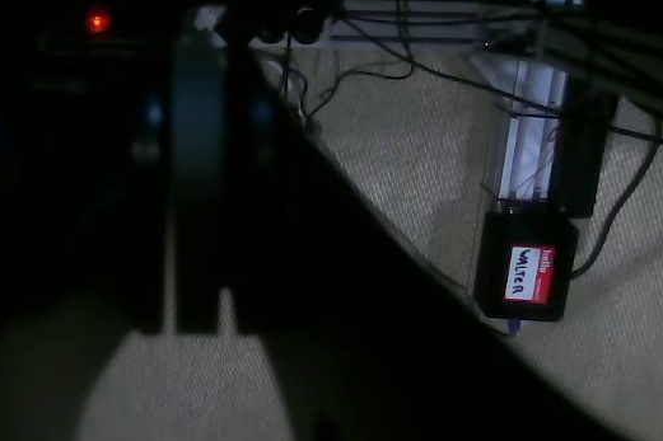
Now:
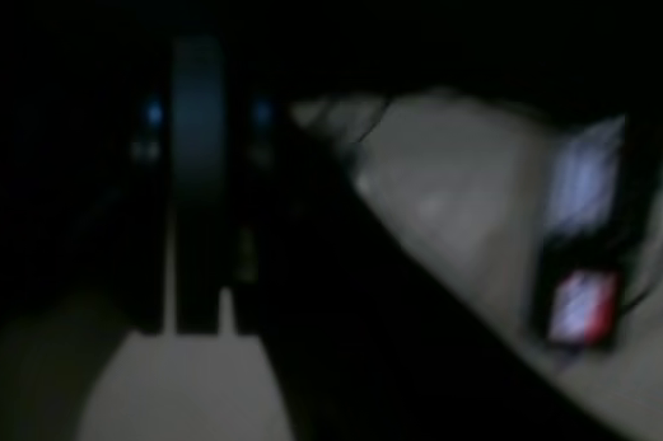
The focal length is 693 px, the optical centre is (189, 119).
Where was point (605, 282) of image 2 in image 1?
[549, 253]
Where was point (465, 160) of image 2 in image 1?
[416, 135]
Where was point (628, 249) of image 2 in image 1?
[569, 222]
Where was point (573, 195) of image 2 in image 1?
[515, 170]
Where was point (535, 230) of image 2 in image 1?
[482, 203]
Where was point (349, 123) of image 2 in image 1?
[305, 95]
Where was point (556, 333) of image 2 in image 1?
[502, 304]
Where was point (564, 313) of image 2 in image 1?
[510, 283]
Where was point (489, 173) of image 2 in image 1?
[439, 147]
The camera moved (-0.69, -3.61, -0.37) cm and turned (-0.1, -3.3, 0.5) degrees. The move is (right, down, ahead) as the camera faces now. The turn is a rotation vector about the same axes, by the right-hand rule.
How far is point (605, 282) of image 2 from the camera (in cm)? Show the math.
Match in image 1: (549, 253)
Lens distortion: small
With the camera's turn undone = (549, 253) rotated by (0.1, 3.3, -0.5) degrees = (602, 253)
Parallax in y = 253 - 282 = -29 px
Pixels from centre = 253 - 119 = 134 px
Depth = (focal length * move down - pixels from centre * move ahead) / parallax = (693 * (-3.61) - 134 * (-0.37)) / (-29) = (-2501.73 - (-49.58)) / (-29) = -2452.15 / (-29) = 84.6 cm
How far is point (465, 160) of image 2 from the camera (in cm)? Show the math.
Match in image 1: (416, 135)
Lens distortion: small
With the camera's turn undone = (416, 135) rotated by (0.1, 3.3, -0.5) degrees = (461, 132)
Parallax in y = 132 - 160 = -28 px
Pixels from centre = 132 - 119 = 13 px
Depth = (focal length * move down - pixels from centre * move ahead) / parallax = (693 * (-3.61) - 13 * (-0.37)) / (-28) = (-2501.73 - (-4.81)) / (-28) = -2496.92 / (-28) = 89.2 cm
